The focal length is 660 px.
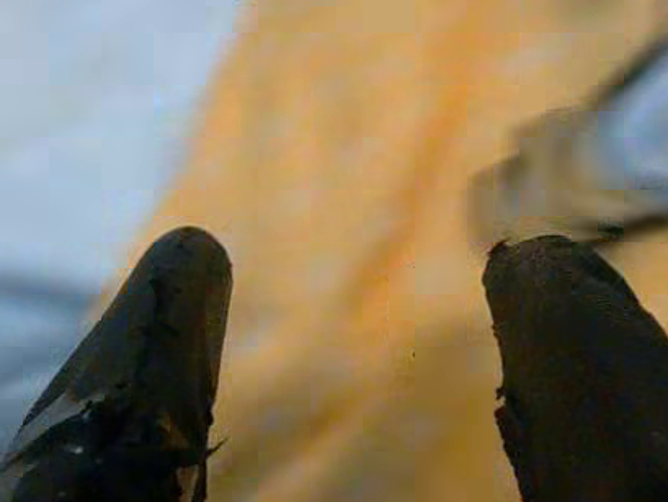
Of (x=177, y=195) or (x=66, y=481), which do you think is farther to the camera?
(x=177, y=195)

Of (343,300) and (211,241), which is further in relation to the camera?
(343,300)

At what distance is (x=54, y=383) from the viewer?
69 millimetres

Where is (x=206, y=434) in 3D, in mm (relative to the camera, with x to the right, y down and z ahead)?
(-15, 21, 79)

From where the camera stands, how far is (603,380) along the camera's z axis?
0.070 meters

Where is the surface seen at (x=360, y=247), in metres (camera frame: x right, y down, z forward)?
(0.007, -0.001, 0.178)

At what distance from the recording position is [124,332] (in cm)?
7.3

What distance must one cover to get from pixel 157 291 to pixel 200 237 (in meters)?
0.019

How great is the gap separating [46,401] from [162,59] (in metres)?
0.234

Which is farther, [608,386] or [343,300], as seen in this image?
[343,300]

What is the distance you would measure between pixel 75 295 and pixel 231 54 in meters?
0.106

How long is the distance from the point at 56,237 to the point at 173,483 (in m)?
0.188

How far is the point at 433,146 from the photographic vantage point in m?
0.187

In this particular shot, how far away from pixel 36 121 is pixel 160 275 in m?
0.220

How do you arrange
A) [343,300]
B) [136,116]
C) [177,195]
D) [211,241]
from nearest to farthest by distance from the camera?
[211,241] → [343,300] → [177,195] → [136,116]

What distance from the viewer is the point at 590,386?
0.071 metres

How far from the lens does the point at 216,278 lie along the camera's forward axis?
9.7cm

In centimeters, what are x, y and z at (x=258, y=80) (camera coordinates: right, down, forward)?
(-2.7, -6.1, 23.3)

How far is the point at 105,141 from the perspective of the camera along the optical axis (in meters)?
0.255

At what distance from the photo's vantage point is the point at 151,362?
2.76 inches

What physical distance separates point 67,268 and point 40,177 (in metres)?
0.043

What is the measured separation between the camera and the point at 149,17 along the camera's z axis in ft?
0.966

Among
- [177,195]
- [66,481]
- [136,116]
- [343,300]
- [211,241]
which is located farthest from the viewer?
[136,116]
